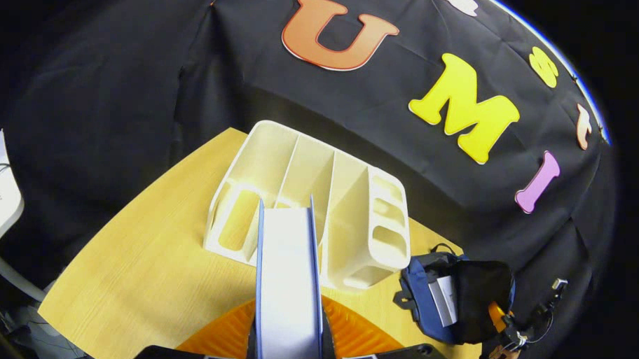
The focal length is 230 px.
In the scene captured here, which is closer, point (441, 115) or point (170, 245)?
point (170, 245)

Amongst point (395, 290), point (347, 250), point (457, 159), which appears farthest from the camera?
point (457, 159)

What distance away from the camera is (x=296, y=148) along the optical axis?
439 mm

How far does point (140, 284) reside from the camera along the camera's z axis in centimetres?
20.7

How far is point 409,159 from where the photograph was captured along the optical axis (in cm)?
67.0

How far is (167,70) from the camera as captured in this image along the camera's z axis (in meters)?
0.490

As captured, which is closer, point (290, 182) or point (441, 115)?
point (290, 182)

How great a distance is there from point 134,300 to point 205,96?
69.9 centimetres

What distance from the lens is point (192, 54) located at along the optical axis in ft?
1.717

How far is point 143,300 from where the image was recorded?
0.190 metres

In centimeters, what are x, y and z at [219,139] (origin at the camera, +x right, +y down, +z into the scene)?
(-28.6, -14.1, 59.5)

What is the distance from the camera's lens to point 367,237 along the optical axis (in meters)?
0.333

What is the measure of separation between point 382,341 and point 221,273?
0.301 m

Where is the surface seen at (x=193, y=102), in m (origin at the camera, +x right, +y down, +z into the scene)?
(-0.421, -0.324, 0.640)

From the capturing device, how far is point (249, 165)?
444mm

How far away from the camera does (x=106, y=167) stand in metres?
0.477

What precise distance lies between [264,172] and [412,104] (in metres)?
0.489

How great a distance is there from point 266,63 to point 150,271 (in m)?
0.660

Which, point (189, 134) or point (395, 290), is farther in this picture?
point (189, 134)

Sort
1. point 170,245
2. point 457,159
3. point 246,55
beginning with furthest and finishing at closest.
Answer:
point 457,159
point 246,55
point 170,245

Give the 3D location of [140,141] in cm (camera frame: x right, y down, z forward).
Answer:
(-59.3, -17.8, 56.4)

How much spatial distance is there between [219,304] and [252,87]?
65.1 cm
